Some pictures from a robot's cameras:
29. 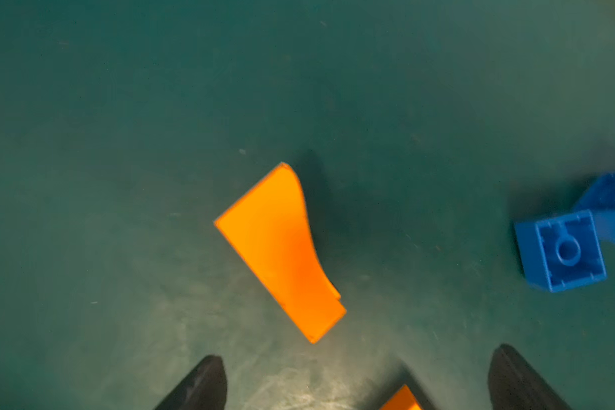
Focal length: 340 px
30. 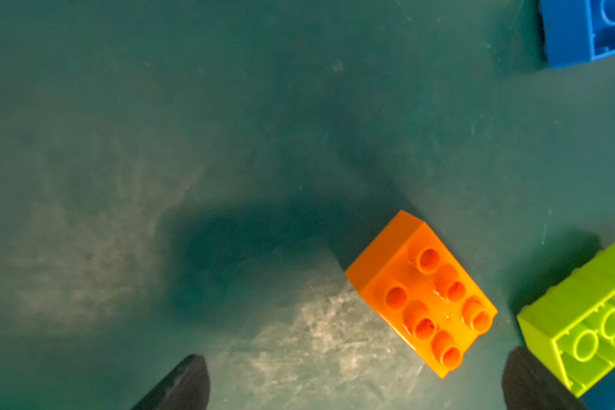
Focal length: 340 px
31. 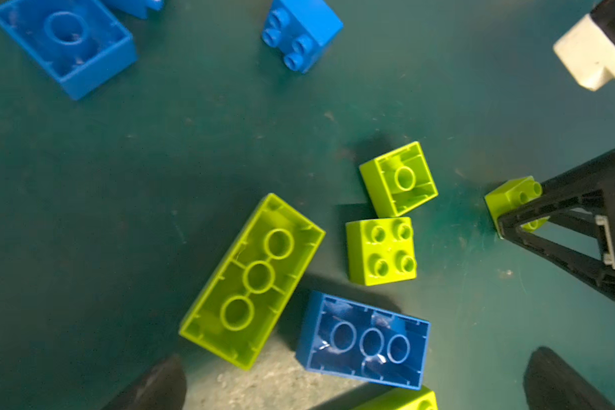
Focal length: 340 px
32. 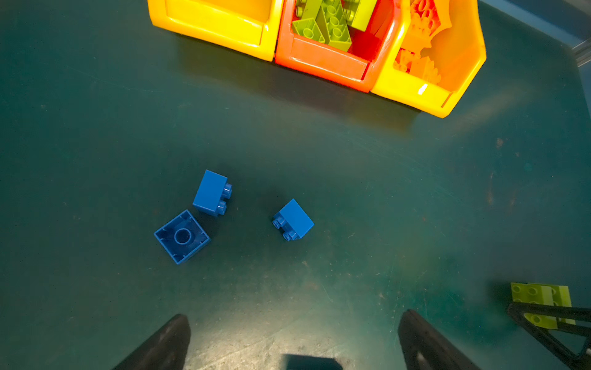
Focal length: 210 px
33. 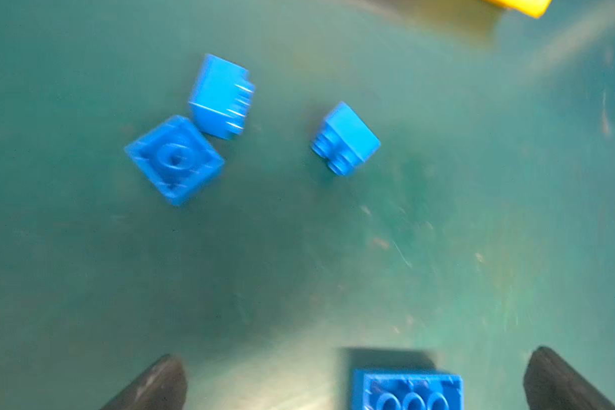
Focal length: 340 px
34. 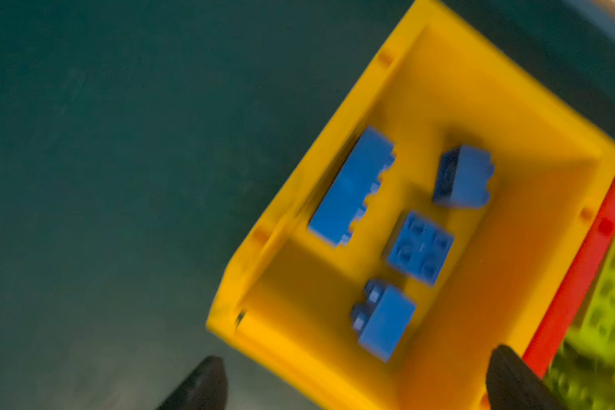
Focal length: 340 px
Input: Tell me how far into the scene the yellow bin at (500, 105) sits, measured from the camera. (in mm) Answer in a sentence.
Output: The yellow bin at (500, 105) sits about 170 mm away.
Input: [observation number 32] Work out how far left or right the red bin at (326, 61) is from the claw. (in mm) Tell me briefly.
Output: Around 41 mm right.
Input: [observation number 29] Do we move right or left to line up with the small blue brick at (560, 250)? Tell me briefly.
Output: Right for the small blue brick at (560, 250).
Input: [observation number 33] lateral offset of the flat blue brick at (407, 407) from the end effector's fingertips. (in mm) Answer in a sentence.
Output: My estimate is 34 mm right.
